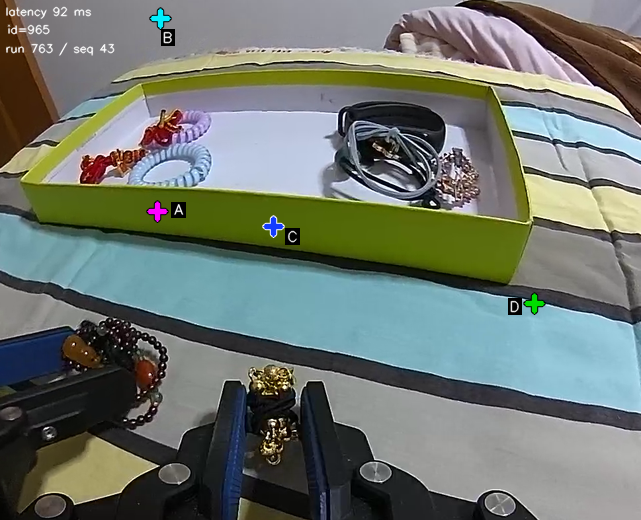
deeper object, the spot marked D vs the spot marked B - The spot marked B.
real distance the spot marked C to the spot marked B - 124 cm.
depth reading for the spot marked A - 19 cm.
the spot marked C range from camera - 18 cm.
